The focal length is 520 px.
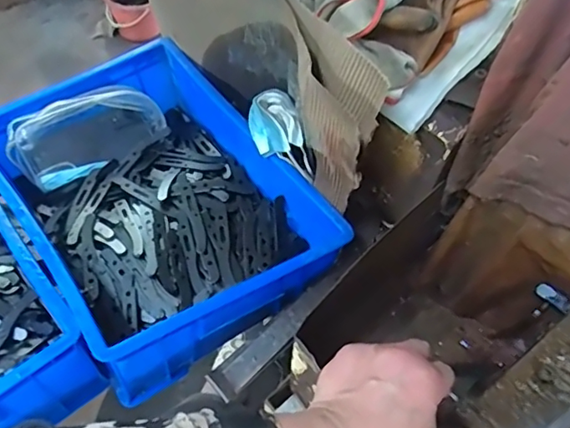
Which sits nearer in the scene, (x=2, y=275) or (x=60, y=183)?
(x=2, y=275)

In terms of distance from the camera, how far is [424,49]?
0.531 m

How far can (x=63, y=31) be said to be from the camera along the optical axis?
1.995m

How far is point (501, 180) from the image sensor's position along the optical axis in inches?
17.42

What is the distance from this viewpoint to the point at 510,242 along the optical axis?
478 mm

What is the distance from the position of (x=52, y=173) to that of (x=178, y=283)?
24.9cm

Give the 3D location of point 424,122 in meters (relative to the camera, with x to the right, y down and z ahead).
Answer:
(0.138, -0.091, 0.520)

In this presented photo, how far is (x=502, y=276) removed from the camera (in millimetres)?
527

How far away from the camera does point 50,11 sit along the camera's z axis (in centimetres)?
201.5

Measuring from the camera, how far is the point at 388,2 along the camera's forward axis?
51.7cm

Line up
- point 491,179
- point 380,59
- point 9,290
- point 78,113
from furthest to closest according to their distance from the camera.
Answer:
point 78,113
point 9,290
point 380,59
point 491,179

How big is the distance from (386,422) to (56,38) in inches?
81.36

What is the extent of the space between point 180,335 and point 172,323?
30mm

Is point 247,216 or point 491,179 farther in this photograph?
point 247,216

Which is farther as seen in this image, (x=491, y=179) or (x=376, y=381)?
(x=491, y=179)

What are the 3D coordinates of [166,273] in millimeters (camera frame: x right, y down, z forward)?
(-143, 72, 634)

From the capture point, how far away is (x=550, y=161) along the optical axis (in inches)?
16.09

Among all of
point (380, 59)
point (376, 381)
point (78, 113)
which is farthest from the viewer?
point (78, 113)

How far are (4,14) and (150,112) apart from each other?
161.4cm

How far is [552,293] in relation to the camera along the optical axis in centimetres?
51.6

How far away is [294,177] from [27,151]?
0.357m

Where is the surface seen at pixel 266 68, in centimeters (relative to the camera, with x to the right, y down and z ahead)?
(-2.3, -17.7, 63.4)

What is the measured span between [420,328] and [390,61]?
344 mm
